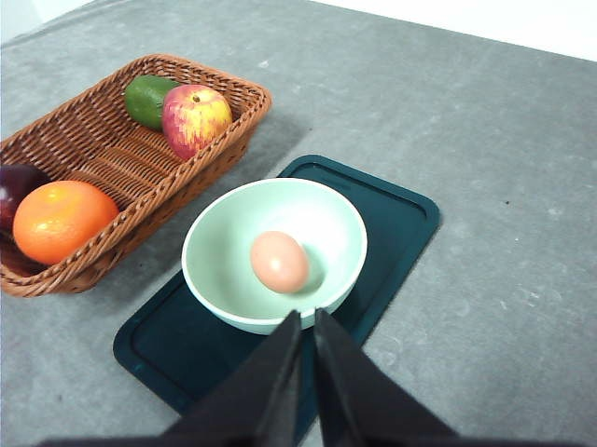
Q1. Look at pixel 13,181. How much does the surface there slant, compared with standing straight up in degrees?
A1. 61

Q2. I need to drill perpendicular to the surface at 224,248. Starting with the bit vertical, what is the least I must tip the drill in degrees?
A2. 63

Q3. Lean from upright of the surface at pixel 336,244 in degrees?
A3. 30

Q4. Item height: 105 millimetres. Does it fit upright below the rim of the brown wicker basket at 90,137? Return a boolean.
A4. false

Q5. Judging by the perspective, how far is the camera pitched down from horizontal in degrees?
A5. 49

